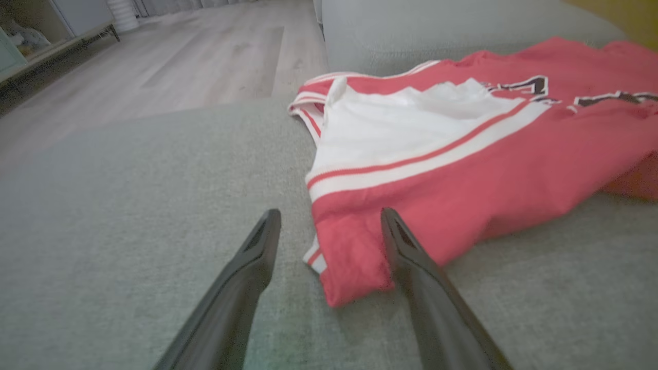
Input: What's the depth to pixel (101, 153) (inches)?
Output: 8.3 in.
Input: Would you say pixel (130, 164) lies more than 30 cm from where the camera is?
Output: No.
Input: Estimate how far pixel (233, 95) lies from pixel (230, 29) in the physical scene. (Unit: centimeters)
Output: 125.8 cm.
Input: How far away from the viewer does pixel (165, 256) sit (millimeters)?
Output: 122 mm.
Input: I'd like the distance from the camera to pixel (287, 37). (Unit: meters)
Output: 1.657 m.
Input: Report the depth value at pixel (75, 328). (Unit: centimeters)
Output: 10.2 cm.
